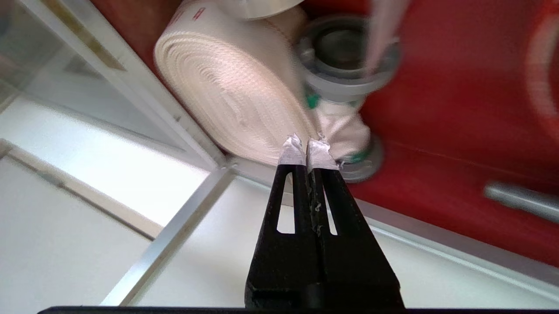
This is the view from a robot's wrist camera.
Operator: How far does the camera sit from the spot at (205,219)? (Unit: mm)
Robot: 464 millimetres
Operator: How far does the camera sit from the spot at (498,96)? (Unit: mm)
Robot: 334 millimetres
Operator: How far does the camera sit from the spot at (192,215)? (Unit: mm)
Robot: 453 millimetres
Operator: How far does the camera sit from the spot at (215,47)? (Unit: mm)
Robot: 276 millimetres
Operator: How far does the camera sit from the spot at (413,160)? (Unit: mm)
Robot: 475 millimetres
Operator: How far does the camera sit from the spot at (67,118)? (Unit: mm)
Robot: 833 millimetres
